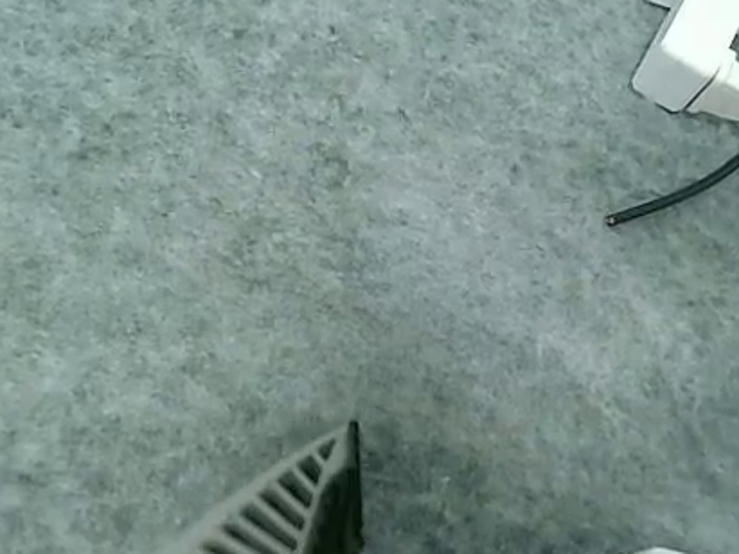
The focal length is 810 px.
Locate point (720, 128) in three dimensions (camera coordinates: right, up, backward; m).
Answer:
(0.127, 0.054, -0.287)

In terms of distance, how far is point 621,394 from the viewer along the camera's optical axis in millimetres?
215

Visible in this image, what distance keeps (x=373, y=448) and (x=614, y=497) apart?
64 millimetres

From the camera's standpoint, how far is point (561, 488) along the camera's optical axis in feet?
0.641

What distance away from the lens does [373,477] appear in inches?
7.20

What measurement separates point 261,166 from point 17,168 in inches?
2.23

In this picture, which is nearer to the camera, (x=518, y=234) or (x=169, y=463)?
(x=169, y=463)

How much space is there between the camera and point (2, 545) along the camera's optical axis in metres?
0.156

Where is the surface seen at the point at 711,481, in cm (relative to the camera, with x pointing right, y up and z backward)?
(9.2, -5.5, -21.0)

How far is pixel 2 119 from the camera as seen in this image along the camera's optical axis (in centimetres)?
20.2

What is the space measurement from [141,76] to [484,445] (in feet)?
0.426

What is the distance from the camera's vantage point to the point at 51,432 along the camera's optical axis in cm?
16.8

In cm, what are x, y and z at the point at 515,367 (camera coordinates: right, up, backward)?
(3.8, -2.4, -20.9)

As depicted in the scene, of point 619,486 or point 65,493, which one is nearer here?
point 65,493

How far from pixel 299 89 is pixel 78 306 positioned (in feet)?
0.296

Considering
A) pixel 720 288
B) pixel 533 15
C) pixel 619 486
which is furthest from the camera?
pixel 533 15

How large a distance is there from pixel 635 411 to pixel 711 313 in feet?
0.160

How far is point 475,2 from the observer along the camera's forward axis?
280mm

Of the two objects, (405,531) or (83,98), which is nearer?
(405,531)

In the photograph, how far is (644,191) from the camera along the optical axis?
0.259m

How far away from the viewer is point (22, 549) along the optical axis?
0.156 m

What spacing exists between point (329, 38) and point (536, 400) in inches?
4.92

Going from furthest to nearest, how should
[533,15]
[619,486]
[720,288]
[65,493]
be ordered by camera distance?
1. [533,15]
2. [720,288]
3. [619,486]
4. [65,493]
